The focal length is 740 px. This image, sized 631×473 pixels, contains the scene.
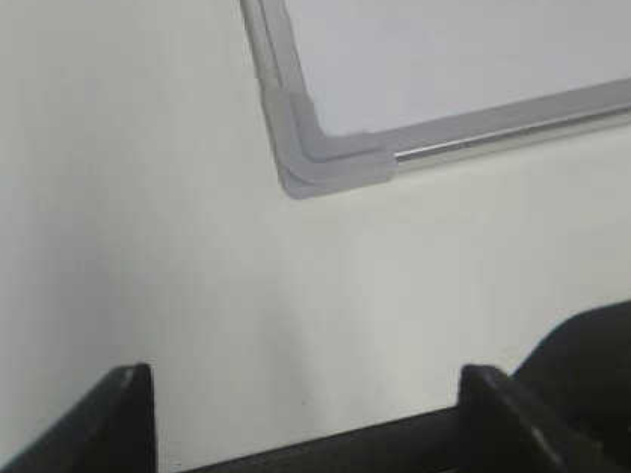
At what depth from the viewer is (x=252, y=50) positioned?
33.8 centimetres

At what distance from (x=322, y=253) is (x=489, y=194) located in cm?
7.7

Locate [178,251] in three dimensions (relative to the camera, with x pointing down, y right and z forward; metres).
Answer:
(0.006, -0.058, 0.315)

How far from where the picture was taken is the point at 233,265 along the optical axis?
314 millimetres

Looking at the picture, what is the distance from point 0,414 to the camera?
0.296 metres

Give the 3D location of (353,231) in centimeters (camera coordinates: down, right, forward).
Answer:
(-0.2, 1.6, 32.0)

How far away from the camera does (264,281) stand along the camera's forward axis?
0.313 meters

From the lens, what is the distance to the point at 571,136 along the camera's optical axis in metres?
0.333

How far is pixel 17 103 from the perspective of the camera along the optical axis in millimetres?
329

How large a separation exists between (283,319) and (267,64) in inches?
4.49

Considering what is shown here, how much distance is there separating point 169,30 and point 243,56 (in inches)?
1.46

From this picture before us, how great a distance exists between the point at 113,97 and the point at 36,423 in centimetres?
14.4

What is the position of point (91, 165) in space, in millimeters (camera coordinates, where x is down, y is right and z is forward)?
(-31, -99, 323)

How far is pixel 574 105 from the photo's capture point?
32.7cm

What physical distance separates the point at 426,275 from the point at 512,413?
0.218m

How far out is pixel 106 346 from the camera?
0.996ft

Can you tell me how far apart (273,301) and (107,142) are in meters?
0.103

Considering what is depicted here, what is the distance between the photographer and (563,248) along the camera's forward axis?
32.1 cm
